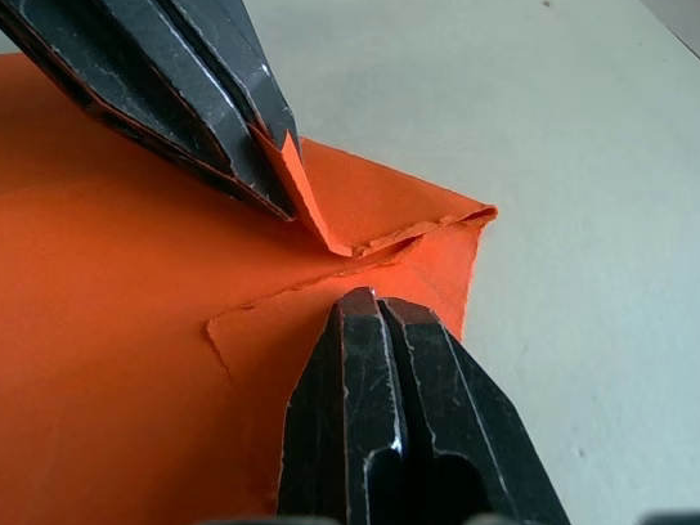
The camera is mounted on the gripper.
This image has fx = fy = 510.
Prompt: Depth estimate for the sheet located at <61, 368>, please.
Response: Roughly 8.7 centimetres.

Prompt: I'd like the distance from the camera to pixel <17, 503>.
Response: Roughly 7.7 centimetres.

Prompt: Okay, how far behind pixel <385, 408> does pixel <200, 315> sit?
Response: Roughly 3.5 centimetres.

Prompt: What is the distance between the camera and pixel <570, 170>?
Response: Roughly 15.1 centimetres.

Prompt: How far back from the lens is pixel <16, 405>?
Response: Roughly 8.2 centimetres.

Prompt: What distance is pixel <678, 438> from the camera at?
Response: Roughly 11.3 centimetres.

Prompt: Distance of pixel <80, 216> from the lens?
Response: Roughly 10.0 centimetres.

